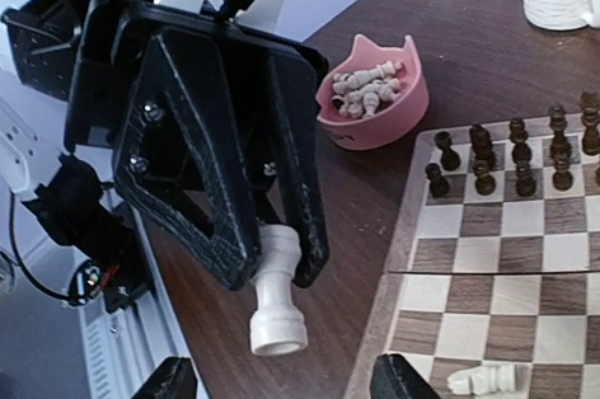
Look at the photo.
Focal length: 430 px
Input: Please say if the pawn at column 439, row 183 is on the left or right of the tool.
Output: Confirmed: right.
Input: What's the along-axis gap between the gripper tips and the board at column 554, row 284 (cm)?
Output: 10.3cm from the fingertips.
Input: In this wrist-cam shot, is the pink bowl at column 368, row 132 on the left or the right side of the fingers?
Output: Going by the photo, right.
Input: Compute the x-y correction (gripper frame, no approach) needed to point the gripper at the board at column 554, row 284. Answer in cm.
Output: To line the gripper up with the board at column 554, row 284 in its own frame, it should move 16.7cm to the right and 7.6cm down.
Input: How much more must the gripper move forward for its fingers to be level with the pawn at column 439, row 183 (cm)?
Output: Something like 21.3cm.
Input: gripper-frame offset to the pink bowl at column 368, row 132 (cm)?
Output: Go 8.6cm to the right, 6.7cm down and 32.6cm forward.
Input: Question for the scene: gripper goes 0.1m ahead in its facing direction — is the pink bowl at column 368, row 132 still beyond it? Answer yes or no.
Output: Yes.
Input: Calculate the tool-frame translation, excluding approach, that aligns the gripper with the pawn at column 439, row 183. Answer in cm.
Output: The in-plane displacement from the gripper axis to the pawn at column 439, row 183 amounts to 12.1cm to the right and 6.3cm down.
